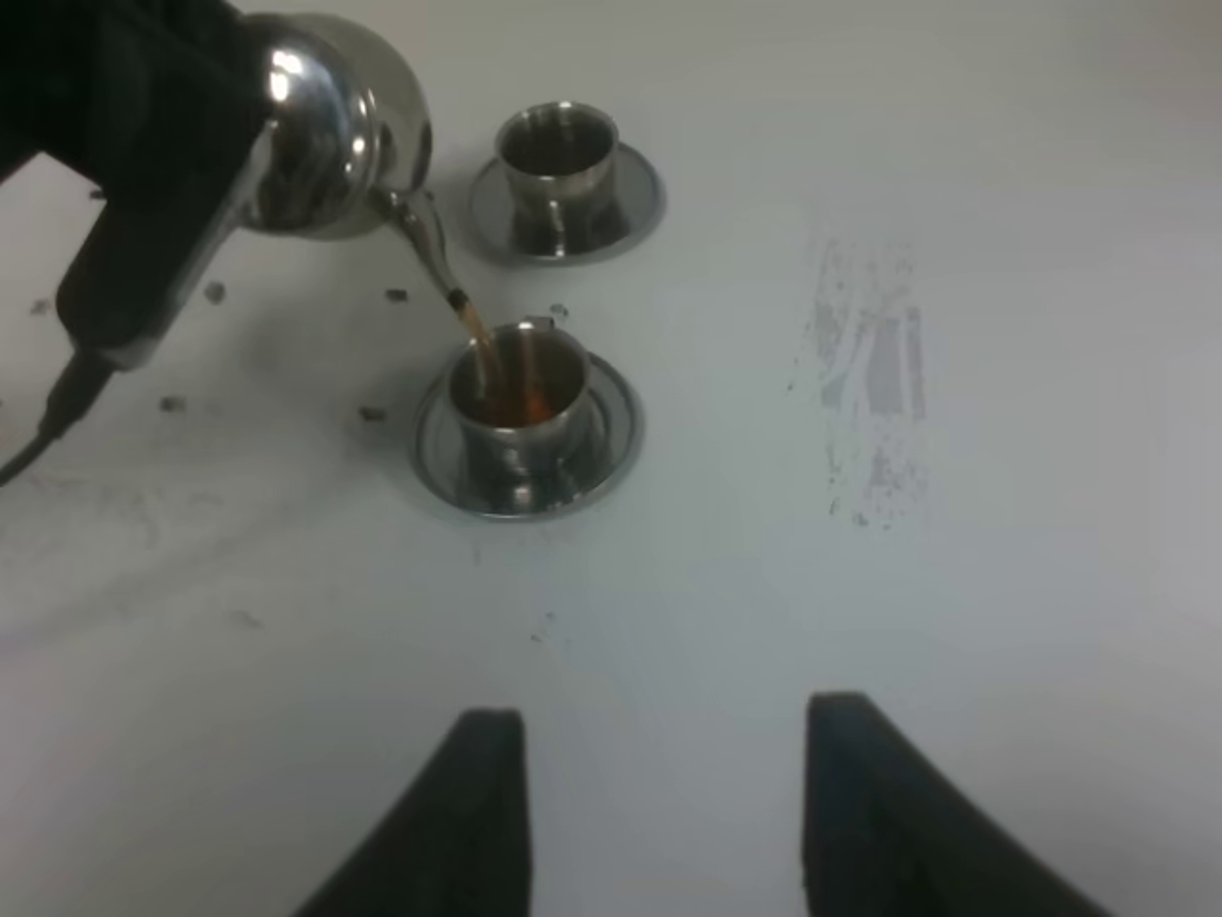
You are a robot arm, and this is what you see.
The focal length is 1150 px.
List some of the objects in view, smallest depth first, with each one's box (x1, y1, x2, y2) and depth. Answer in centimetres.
stainless steel cup: [445, 319, 600, 483], 46.0 cm
stainless steel saucer: [411, 355, 643, 520], 46.8 cm
stainless steel cup: [496, 101, 619, 254], 55.9 cm
stainless steel saucer: [470, 143, 664, 264], 56.1 cm

